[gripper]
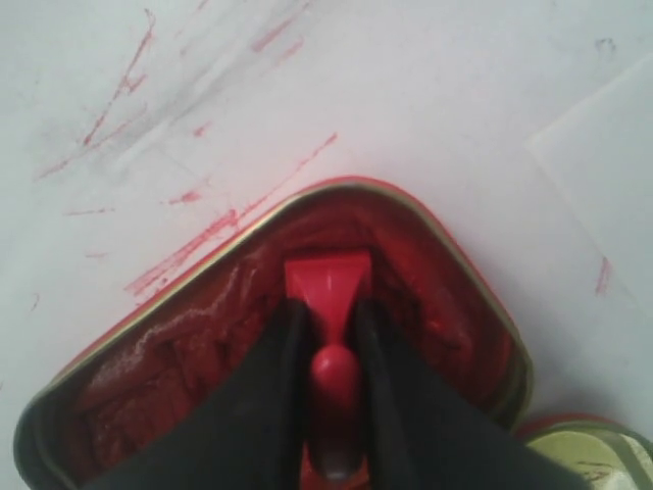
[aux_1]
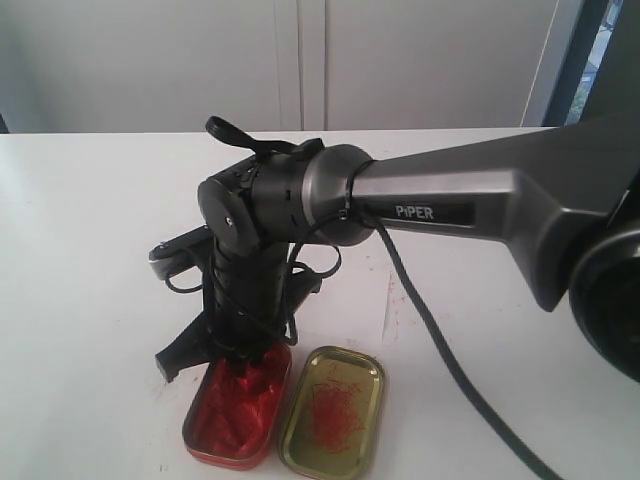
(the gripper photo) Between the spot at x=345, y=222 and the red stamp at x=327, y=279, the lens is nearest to the red stamp at x=327, y=279.
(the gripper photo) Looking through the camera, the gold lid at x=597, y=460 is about 151 mm away.
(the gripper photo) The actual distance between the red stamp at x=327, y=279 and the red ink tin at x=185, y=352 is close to 58 mm.
